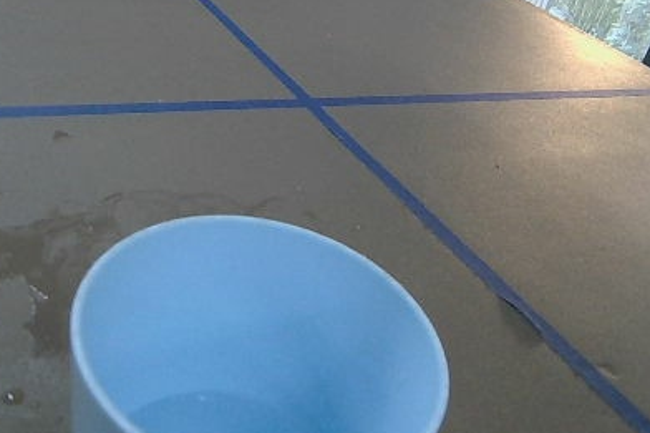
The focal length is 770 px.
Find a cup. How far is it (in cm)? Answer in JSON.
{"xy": [262, 375], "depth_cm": 19.9}
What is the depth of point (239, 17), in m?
0.567
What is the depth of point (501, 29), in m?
0.703
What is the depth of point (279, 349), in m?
0.195
